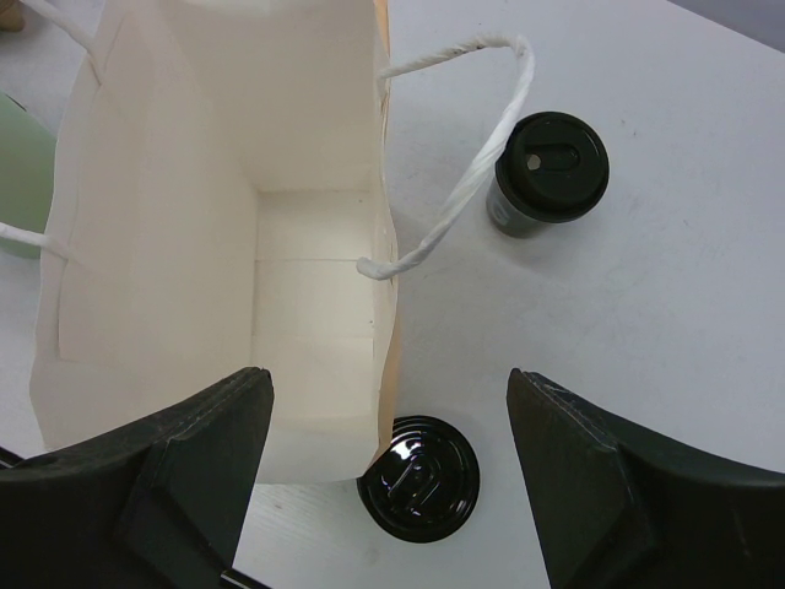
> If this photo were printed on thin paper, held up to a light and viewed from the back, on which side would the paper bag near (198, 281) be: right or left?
right
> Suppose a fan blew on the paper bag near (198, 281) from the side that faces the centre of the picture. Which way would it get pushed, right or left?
left
